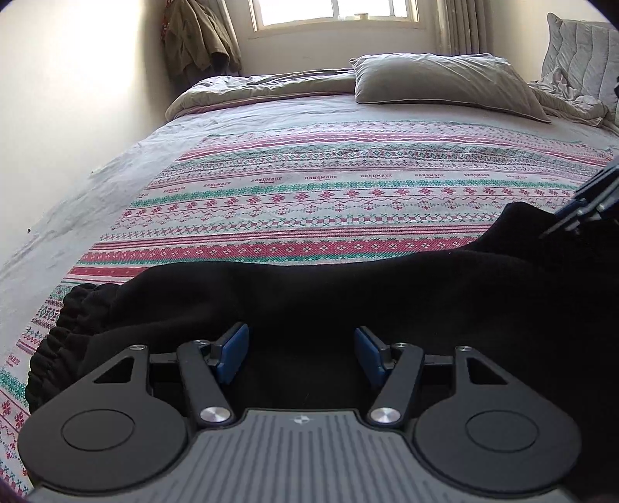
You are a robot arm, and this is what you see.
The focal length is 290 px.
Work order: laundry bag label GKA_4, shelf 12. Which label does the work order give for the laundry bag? The laundry bag's label is GKA_4.
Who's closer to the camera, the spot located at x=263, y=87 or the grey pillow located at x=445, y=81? the grey pillow
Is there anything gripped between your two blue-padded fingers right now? No, nothing is gripped.
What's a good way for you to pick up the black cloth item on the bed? Pinch a raised fold and lift gently.
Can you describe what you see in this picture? A dark garment lies on a bed with a red, green and white patterned cover, with a pillow and a window behind it and a gripper in the foreground.
